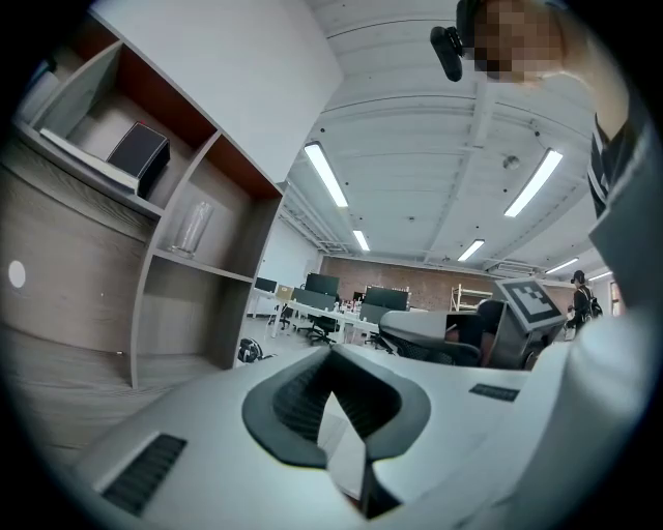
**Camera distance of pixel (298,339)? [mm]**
2915 mm

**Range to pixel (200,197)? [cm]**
33.0 cm

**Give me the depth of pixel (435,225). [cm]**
287.0 cm

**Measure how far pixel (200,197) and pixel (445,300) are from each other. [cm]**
538.5 cm

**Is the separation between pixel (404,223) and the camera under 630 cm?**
yes

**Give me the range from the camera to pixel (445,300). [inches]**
154.9 in

